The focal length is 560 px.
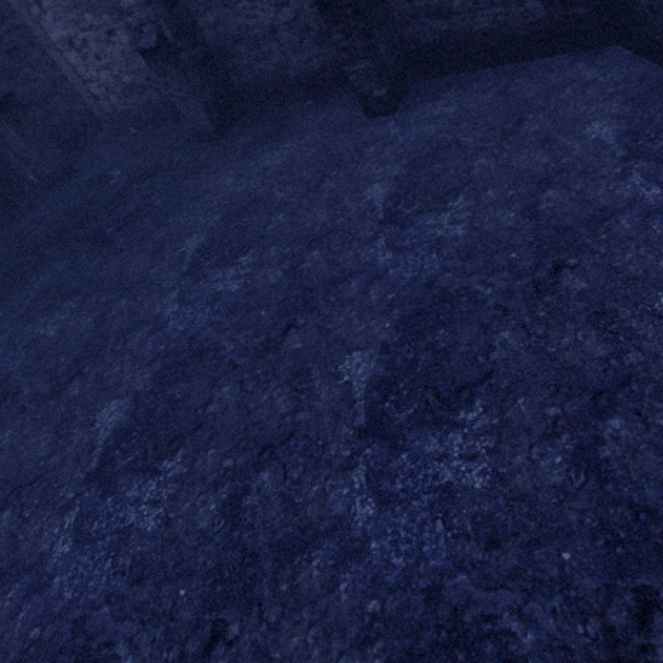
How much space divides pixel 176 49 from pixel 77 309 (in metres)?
5.53

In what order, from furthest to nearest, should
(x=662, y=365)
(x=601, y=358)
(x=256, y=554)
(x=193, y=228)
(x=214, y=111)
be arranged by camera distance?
(x=214, y=111) → (x=193, y=228) → (x=256, y=554) → (x=601, y=358) → (x=662, y=365)

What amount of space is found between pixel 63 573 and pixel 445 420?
4057mm

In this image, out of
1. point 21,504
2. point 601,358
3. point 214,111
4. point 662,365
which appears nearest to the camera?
point 662,365

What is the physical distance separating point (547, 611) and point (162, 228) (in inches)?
347

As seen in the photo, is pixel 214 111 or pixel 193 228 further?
pixel 214 111

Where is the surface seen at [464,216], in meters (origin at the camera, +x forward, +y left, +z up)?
(7.06, -1.77, 1.55)

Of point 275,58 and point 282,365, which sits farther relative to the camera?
point 275,58

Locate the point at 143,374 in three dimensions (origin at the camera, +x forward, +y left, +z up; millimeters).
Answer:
(7772, 2401, -491)

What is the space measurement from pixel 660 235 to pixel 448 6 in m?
5.94

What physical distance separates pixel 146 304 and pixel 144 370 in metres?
1.47

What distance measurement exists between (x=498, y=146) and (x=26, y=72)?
41.5 ft

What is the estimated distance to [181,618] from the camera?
5.26 meters

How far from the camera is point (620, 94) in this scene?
24.0ft

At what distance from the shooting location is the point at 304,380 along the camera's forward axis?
6412mm

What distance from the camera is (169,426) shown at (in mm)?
6898

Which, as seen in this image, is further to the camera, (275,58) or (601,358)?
(275,58)

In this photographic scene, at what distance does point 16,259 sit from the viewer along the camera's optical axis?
1216 centimetres

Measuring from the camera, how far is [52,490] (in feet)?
23.1

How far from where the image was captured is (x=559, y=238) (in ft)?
19.9

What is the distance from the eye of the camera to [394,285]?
678cm

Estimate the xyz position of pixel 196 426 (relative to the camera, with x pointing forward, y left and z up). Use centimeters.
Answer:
(670, 146, -101)

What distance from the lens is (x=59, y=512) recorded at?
6757 millimetres
